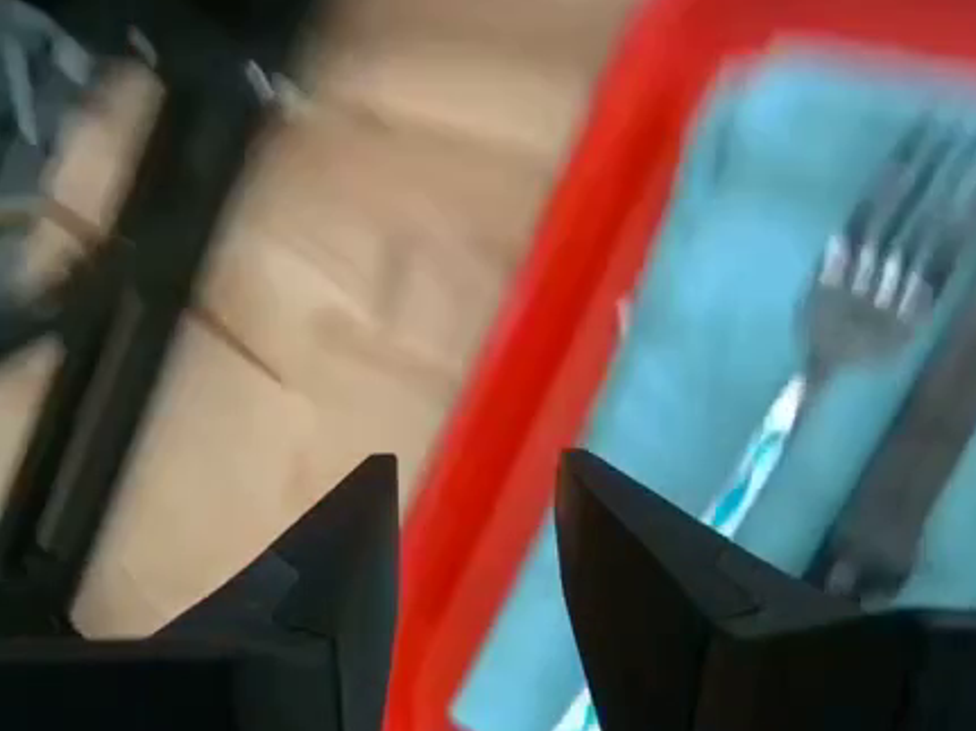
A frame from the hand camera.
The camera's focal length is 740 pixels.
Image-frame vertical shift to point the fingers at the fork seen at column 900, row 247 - Up.
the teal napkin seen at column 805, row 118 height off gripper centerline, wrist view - 4.5 centimeters up.
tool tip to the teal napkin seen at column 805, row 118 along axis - 12.5 centimeters.
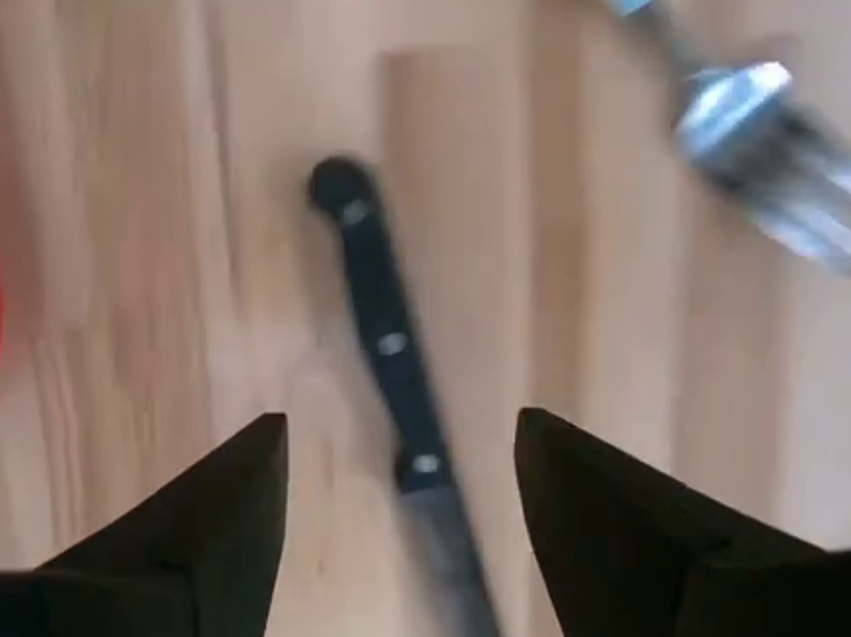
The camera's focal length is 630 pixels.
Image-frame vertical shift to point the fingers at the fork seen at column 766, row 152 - Up.
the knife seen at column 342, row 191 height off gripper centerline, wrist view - 2.8 centimeters up.
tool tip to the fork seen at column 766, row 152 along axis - 8.7 centimeters.
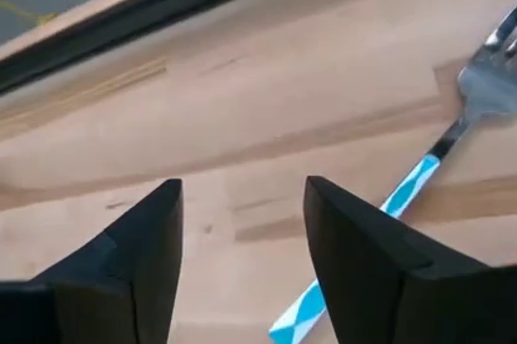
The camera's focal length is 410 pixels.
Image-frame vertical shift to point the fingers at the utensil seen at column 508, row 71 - Up.
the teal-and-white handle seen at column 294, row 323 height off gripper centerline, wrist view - 10.8 centimeters down.
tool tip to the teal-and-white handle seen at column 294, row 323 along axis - 5.8 centimeters.
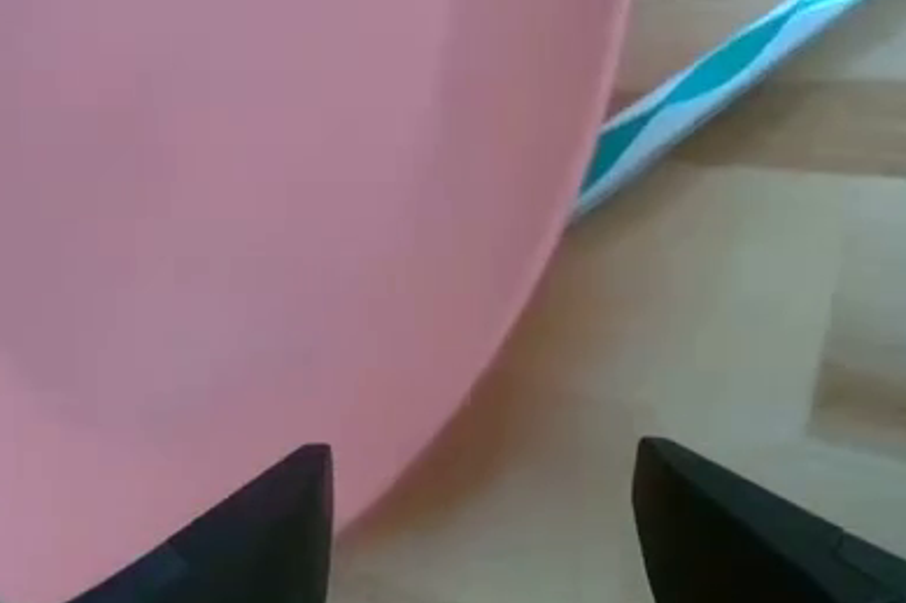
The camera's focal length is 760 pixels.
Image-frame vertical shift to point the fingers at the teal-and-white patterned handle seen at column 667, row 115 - Up.
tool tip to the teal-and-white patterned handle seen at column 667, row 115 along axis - 3.8 centimeters.
